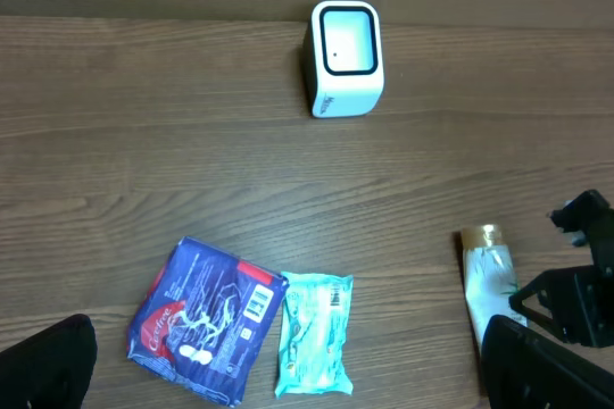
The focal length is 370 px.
**Could you tell me the side and height adjustment to line the gripper up with the white barcode scanner, in centimeters? Round it. Tell me briefly.**
Roughly 7 centimeters to the right and 5 centimeters up.

**Please estimate how far the teal packet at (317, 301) lies ahead of the gripper tips along its pointing axis. Report lengths in centimeters. Round it. Tell me briefly.**
24 centimeters in the pointing direction.

**Camera-to-white barcode scanner range, in centimeters? Round it. Answer in a sentence.**
That's 45 centimeters.

**left shift needed to align gripper with the teal packet?**
No.

